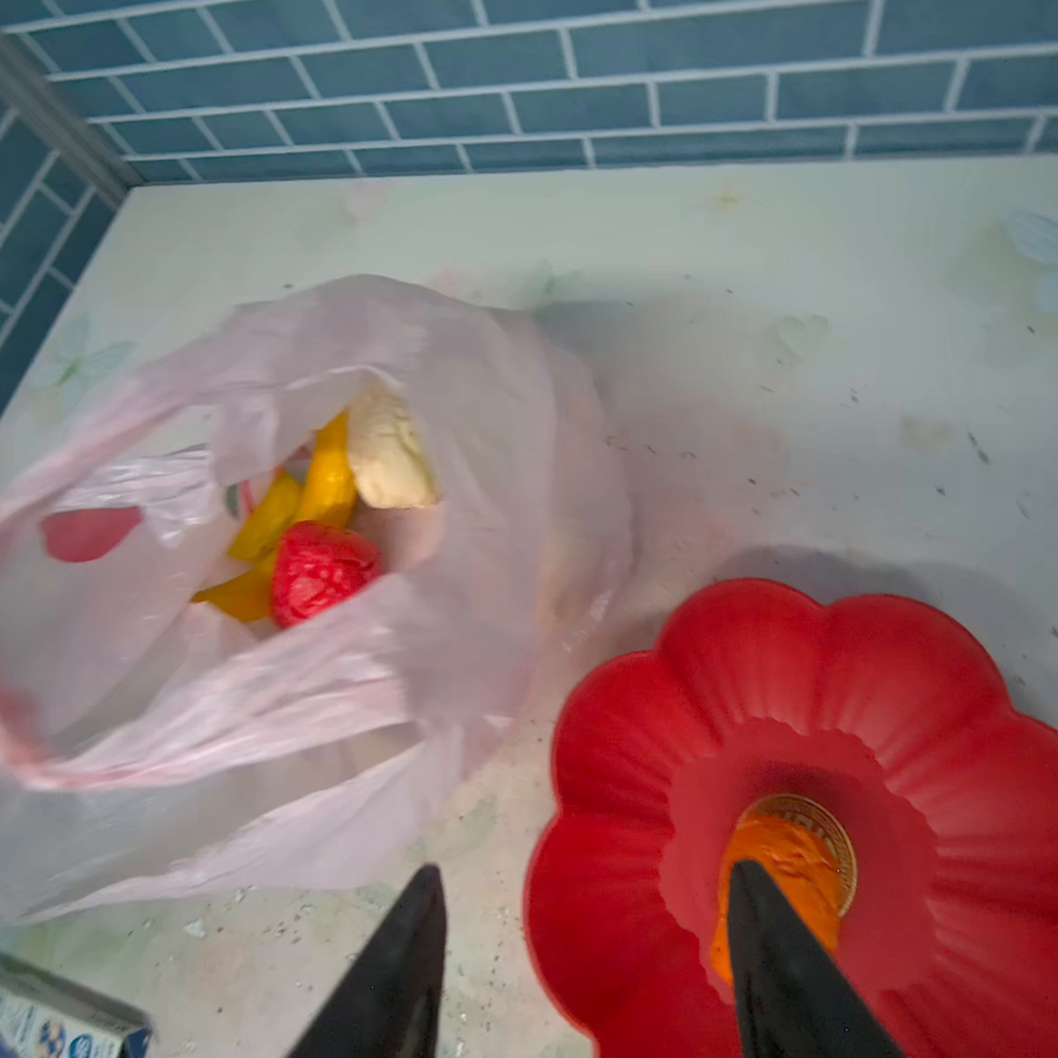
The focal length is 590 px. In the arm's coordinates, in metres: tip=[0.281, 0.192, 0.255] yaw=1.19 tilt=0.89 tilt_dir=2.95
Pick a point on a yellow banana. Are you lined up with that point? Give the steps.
Yellow banana: pixel (327, 477)
Going straight down, the gripper lands at: (675, 838)
Gap right in the picture ≈ -0.215 m
Gap up in the picture ≈ 0.203 m
Picture right, in the arm's axes = (cos(yaw), sin(yaw)) = (cos(1.19), sin(1.19)) = (0.372, 0.928)
Picture up, in the arm's axes = (-sin(yaw), cos(yaw)) = (-0.928, 0.372)
Move = gap right × picture right + gap up × picture up = -0.215 × (0.372, 0.928) + 0.203 × (-0.928, 0.372) = (-0.268, -0.124) m
Target = tip + move = (0.281, 0.192) + (-0.268, -0.124) = (0.013, 0.068) m
Distance to move = √((-0.268)² + (-0.124)²) = 0.295 m
Lined up (within 0.02 m)? 0.295 ≥ 0.02, so no
